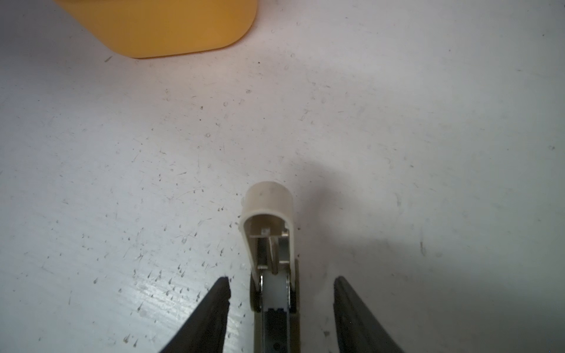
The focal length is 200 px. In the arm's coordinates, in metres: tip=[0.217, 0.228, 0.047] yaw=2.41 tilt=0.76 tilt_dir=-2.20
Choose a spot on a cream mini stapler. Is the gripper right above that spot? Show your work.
Cream mini stapler: at (268, 232)
Going straight down, the gripper lands at: (282, 279)
Gap right in the image ≈ -0.002 m
Gap up in the image ≈ 0.023 m
Image right, in the arm's axes = (cos(yaw), sin(yaw)) = (cos(2.41), sin(2.41)) = (-0.744, 0.668)
Image up, in the arm's axes = (-sin(yaw), cos(yaw)) = (-0.668, -0.744)
Move = gap right × image right + gap up × image up = -0.002 × (-0.744, 0.668) + 0.023 × (-0.668, -0.744) = (-0.014, -0.018) m
Target = tip + move = (0.217, 0.228) + (-0.014, -0.018) = (0.203, 0.210) m
Length of the move = √((-0.014)² + (-0.018)²) = 0.023 m
Lined up (within 0.02 m)? 0.023 ≥ 0.02, so no
